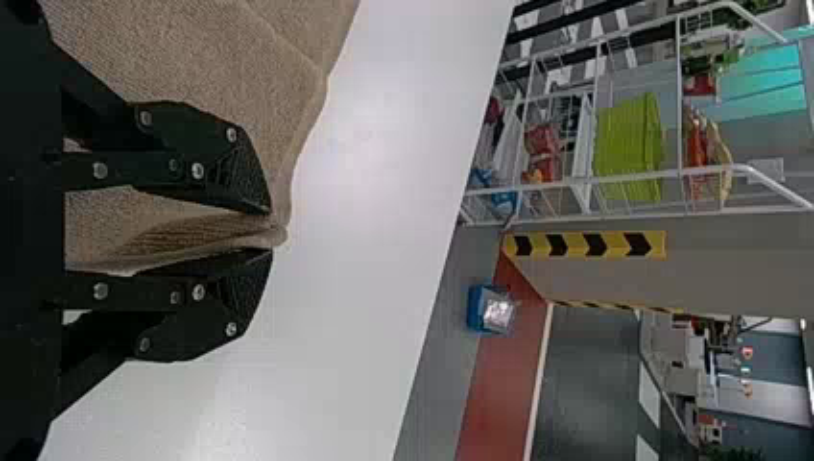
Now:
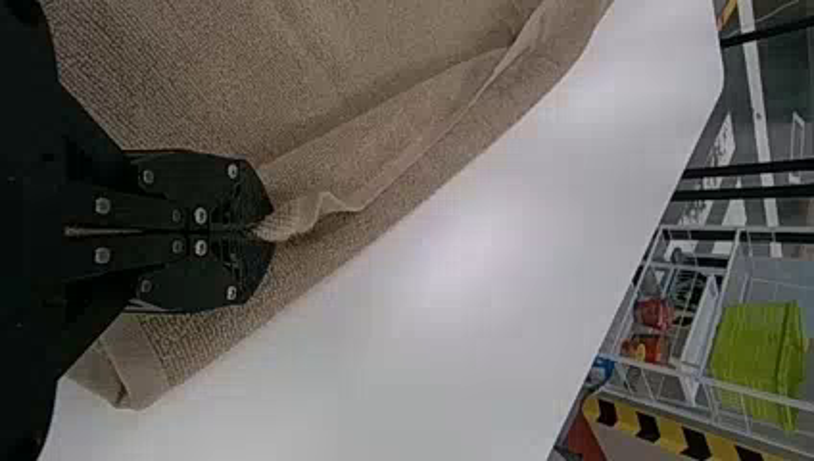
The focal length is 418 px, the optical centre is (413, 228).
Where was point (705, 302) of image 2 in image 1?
[583, 121]
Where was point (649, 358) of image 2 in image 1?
[546, 179]
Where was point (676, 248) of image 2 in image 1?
[553, 82]
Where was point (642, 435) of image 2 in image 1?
[553, 252]
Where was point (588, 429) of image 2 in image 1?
[511, 264]
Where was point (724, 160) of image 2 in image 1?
out of view
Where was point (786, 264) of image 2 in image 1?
[642, 69]
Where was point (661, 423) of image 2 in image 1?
[566, 237]
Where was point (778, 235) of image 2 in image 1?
[631, 38]
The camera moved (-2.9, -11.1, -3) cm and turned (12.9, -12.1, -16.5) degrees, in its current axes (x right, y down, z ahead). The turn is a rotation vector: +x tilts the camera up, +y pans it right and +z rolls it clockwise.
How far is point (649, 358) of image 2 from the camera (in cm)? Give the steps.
Match in image 1: (546, 179)
Lens distortion: small
Without the rotation = (546, 179) rotated by (-12.9, 12.1, 16.5) degrees = (648, 330)
Shift in y = 330 - 358 = -28 px
Pixels from centre = 330 - 228 = 102 px
Depth = (focal length · move down - pixels from centre · move ahead) / shift = (418 · (-11.1) - 102 · (-3)) / (-28) = (-4639.8 - (-306)) / (-28) = -4333.8 / (-28) = 154.8 cm
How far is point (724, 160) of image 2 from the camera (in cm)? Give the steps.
Match in image 1: out of view, so can't triangulate
Estimated depth ≈ 385.9 cm
